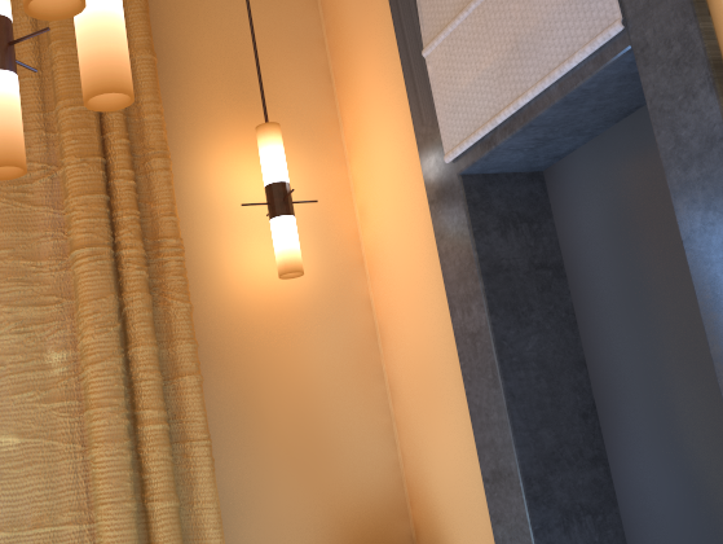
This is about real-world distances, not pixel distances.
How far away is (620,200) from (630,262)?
0.17 meters

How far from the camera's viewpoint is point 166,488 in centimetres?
343

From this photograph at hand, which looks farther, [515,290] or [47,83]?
[47,83]

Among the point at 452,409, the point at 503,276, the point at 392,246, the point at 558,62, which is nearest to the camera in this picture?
the point at 558,62

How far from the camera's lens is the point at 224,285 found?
3.92 meters

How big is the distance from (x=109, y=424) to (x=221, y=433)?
1.56 ft

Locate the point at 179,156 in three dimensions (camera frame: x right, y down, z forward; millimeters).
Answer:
(-640, -407, 3979)

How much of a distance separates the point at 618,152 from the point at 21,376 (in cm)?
186

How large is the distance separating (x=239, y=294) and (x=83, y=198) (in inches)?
26.1

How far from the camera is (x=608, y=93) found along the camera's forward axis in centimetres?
296

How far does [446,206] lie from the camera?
3.51 meters

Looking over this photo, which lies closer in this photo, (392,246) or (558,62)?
(558,62)

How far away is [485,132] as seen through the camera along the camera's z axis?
325 centimetres

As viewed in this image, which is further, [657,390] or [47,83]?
[47,83]

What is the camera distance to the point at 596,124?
3.20 m

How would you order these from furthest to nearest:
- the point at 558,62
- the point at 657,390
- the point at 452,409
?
1. the point at 452,409
2. the point at 657,390
3. the point at 558,62

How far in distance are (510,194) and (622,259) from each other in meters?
0.42

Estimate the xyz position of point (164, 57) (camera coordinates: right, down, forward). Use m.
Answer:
(-0.71, -0.77, 4.06)

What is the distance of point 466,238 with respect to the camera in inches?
135

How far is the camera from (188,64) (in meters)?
4.09

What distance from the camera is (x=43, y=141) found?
364 centimetres

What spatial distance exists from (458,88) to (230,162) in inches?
40.2

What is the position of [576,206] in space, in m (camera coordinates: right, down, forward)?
(0.62, -0.19, 3.41)
